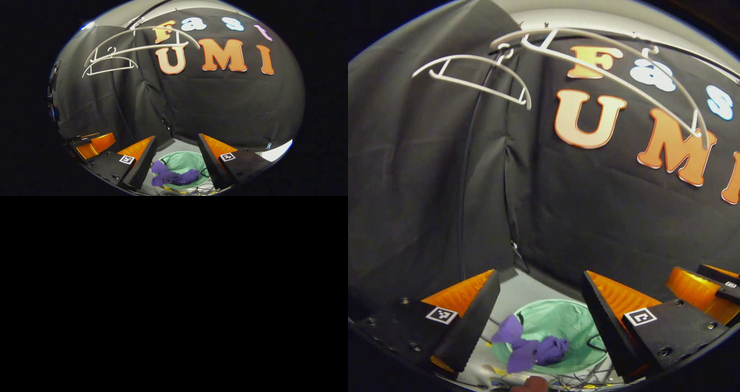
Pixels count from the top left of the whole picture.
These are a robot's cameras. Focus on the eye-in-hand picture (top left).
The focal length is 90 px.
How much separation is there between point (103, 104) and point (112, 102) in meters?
0.095

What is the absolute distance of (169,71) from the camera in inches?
31.71

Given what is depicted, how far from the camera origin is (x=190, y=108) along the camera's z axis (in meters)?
0.852

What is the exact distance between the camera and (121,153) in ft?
0.247

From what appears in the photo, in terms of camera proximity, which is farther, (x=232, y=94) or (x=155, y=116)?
(x=155, y=116)

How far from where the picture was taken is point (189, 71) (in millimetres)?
703

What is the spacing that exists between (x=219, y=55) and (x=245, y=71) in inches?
9.88

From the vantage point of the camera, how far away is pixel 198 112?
81.6 cm

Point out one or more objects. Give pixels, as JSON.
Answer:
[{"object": "dark rail", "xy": [144, 13]}, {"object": "green laundry hamper", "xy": [187, 160]}, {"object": "floor", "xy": [176, 145]}, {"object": "purple clothes", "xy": [174, 177]}]

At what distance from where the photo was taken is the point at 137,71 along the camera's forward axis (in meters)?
0.871

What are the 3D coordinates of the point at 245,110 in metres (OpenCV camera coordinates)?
(0.614, 0.103, 0.563)

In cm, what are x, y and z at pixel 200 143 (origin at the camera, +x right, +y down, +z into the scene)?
(4.3, 8.3, 12.6)

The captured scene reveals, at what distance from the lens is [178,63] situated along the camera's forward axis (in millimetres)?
718

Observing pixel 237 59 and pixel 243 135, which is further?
pixel 243 135

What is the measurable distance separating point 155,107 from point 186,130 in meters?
0.504

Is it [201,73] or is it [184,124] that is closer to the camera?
[201,73]

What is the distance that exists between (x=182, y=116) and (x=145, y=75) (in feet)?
2.257

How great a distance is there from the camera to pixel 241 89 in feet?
1.764
